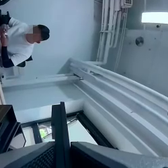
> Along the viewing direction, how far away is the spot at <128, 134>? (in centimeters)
109cm
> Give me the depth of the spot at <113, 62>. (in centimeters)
271cm
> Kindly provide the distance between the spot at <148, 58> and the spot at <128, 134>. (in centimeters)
175cm
